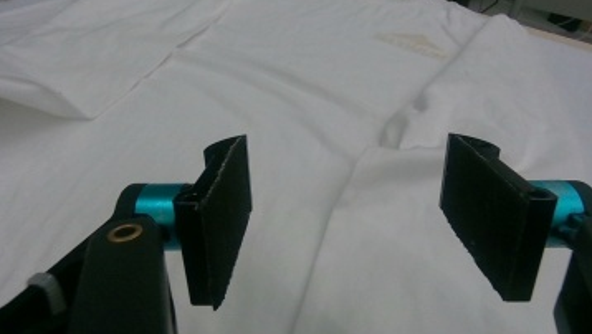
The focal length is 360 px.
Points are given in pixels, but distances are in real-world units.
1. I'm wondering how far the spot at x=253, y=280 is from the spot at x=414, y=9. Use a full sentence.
In the real scene, the spot at x=414, y=9 and the spot at x=253, y=280 are separated by 0.389 meters, point to point.
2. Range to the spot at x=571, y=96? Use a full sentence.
The camera depth at the spot at x=571, y=96 is 0.295 meters.
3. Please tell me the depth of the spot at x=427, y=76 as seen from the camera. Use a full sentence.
The spot at x=427, y=76 is at a depth of 0.312 meters.
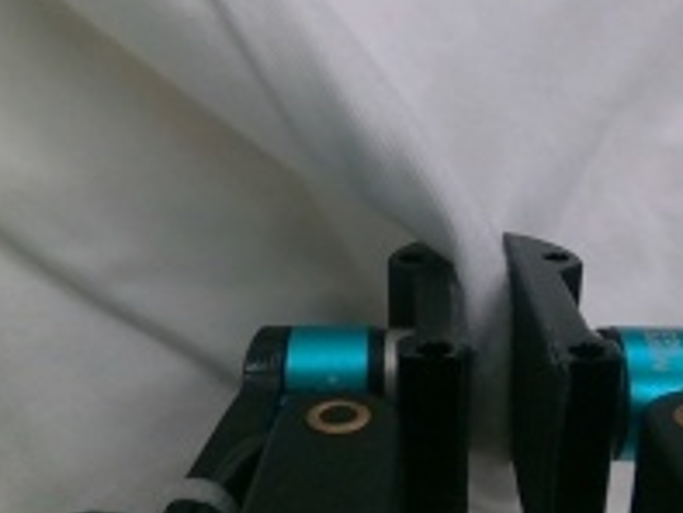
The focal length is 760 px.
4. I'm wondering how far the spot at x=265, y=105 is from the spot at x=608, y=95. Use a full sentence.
In the real scene, the spot at x=608, y=95 and the spot at x=265, y=105 are separated by 0.108 meters, point to point.
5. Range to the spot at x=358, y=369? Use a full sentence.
The camera depth at the spot at x=358, y=369 is 0.087 meters.
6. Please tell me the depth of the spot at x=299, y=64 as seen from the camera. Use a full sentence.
The spot at x=299, y=64 is at a depth of 0.101 meters.
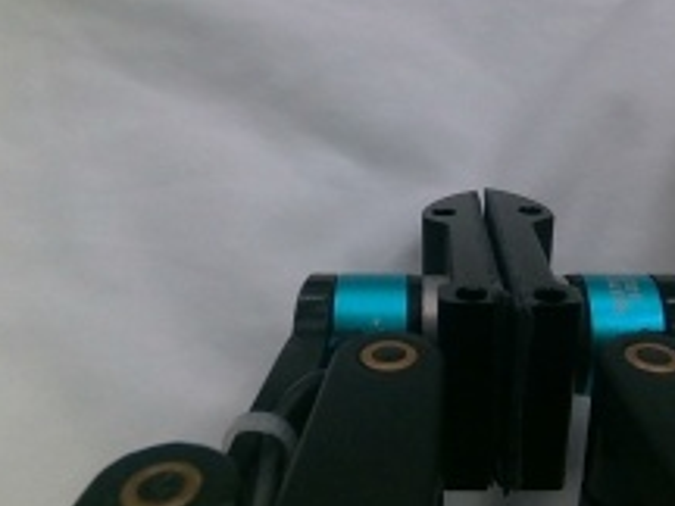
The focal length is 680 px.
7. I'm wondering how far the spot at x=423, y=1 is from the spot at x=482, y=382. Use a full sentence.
In the real scene, the spot at x=482, y=382 and the spot at x=423, y=1 are separated by 0.098 meters, point to point.
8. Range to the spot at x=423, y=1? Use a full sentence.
The camera depth at the spot at x=423, y=1 is 0.147 meters.
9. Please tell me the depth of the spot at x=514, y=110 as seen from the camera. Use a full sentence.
The spot at x=514, y=110 is at a depth of 0.127 meters.
